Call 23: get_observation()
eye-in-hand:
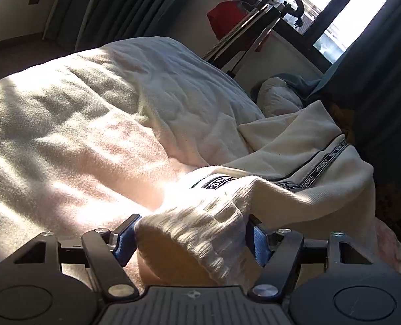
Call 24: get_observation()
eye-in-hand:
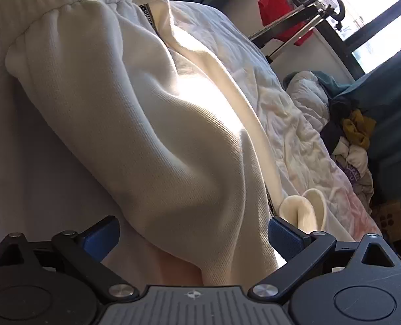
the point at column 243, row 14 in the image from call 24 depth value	144 cm
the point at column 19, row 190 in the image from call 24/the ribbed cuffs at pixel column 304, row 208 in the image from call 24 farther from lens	The ribbed cuffs at pixel column 304, row 208 in the image from call 24
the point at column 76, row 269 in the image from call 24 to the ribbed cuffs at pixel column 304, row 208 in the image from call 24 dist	32 cm
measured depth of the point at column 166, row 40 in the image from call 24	26 cm
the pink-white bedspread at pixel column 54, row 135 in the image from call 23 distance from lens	18 cm
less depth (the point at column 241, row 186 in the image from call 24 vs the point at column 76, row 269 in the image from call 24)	The point at column 76, row 269 in the image from call 24
